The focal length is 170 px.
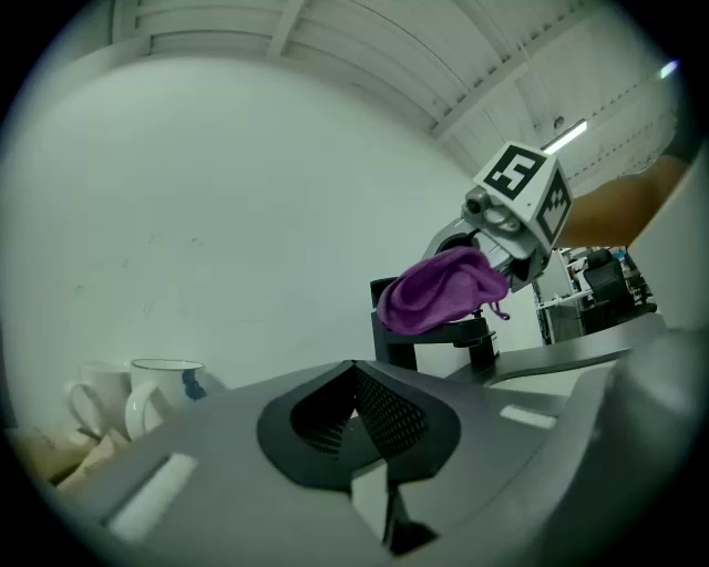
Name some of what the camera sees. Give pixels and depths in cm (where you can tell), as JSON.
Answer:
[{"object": "cloth", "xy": [443, 289], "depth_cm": 12.6}, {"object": "faucet", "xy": [419, 341]}]

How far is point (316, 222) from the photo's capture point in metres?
0.288

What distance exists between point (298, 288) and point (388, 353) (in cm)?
15.2

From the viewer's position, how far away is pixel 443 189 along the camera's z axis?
714 millimetres

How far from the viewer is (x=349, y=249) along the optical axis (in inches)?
11.97

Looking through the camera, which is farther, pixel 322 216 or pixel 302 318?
pixel 322 216

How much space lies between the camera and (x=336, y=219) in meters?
0.312

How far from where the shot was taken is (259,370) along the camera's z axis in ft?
0.580

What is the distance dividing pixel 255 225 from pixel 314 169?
7.89 inches

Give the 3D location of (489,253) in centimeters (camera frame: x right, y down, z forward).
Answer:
(14.0, -2.9, 14.5)

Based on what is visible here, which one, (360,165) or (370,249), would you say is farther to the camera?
(360,165)

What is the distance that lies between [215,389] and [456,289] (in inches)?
10.79

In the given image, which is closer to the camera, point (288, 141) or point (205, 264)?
point (205, 264)

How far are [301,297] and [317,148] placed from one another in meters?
0.387

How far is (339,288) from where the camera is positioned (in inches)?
10.60

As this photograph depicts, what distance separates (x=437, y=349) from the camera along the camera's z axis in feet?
1.096

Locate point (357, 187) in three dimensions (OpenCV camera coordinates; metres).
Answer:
(0.006, -0.229, 0.377)

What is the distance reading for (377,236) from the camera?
352 mm
